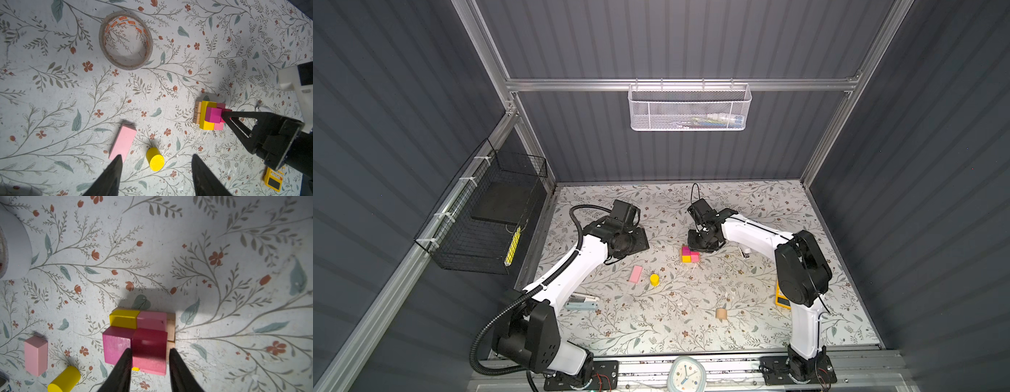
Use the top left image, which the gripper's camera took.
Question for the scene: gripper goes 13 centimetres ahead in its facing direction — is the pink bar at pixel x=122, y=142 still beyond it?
No.
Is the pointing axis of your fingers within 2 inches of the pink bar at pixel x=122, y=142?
No.
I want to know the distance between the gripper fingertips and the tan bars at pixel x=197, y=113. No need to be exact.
0.19 metres.
